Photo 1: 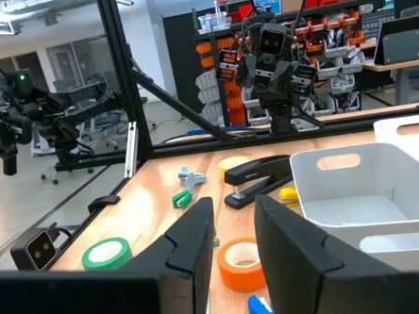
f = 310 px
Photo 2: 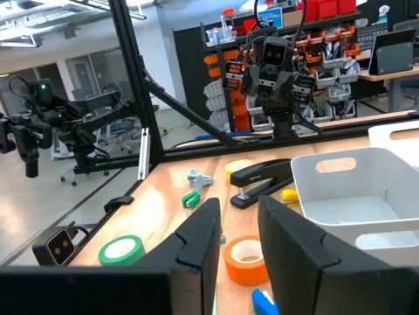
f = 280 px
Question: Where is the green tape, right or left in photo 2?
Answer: left

